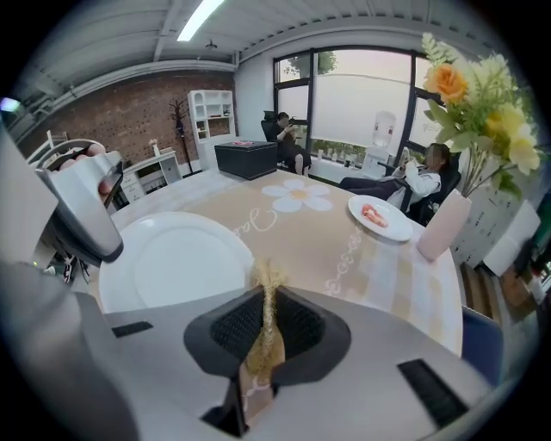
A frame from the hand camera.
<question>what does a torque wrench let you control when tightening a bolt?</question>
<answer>how much torque is applied</answer>
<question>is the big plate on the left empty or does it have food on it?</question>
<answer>empty</answer>
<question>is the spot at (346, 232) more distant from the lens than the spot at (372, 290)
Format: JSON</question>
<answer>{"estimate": true}</answer>
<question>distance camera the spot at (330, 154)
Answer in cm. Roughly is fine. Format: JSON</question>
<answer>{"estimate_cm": 219}</answer>
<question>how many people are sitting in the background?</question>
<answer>two</answer>
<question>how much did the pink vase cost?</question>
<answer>can't tell from the photo</answer>
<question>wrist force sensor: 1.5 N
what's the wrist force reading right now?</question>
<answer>The wrist force sensor reads 1.5 N.</answer>
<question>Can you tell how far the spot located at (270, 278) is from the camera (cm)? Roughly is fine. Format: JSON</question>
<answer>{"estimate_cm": 12}</answer>
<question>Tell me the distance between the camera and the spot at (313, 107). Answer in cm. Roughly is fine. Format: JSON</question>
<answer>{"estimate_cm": 187}</answer>
